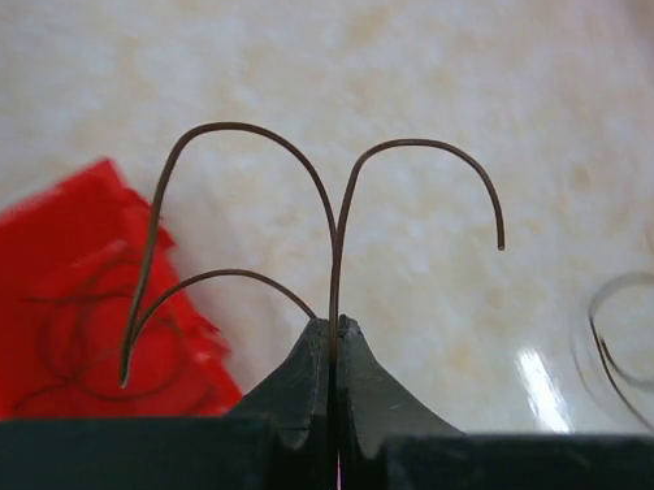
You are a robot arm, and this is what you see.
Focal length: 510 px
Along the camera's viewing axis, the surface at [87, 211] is 32.7cm out.
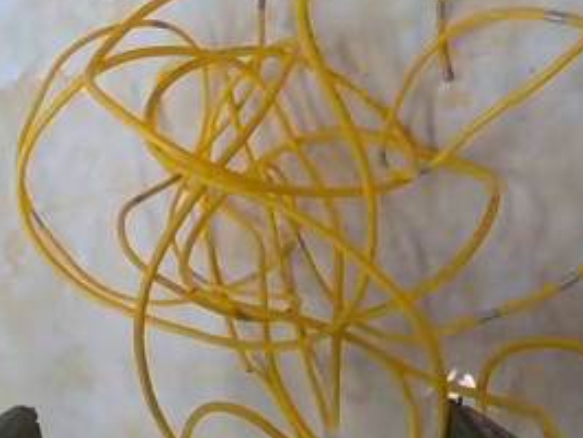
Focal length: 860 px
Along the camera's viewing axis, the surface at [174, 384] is 22.6cm out.
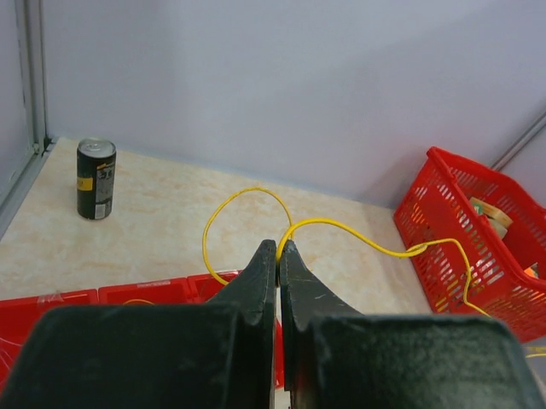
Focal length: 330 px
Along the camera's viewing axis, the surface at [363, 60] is 73.1cm out.
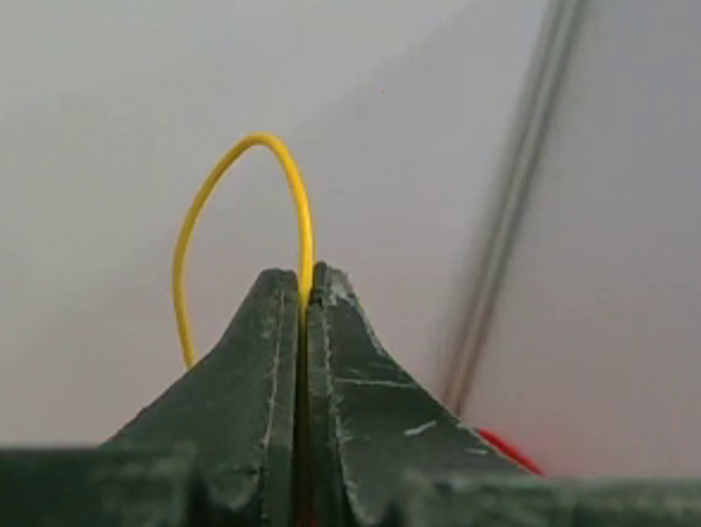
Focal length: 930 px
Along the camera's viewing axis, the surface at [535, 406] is 120.0cm out.
